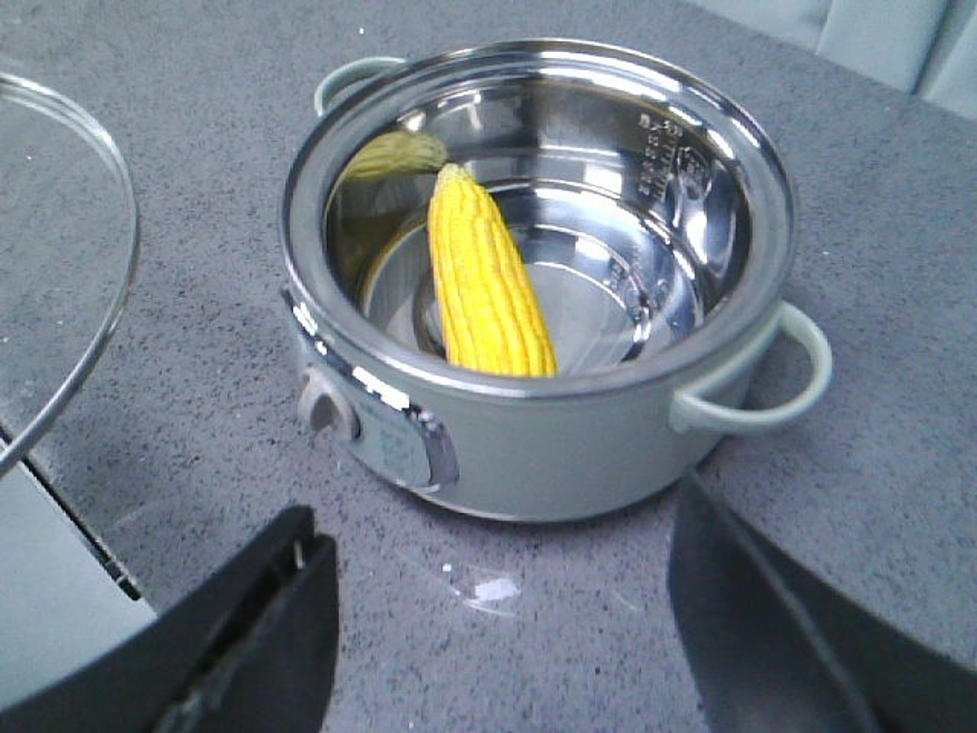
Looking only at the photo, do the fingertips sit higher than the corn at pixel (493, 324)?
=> no
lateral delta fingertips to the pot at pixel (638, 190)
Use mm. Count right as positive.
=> +83
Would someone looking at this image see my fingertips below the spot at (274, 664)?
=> no
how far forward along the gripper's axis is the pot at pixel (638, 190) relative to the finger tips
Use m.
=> 0.336
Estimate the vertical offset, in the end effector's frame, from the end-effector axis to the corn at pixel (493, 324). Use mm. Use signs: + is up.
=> -42
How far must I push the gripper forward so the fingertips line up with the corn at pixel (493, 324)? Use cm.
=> 23.5
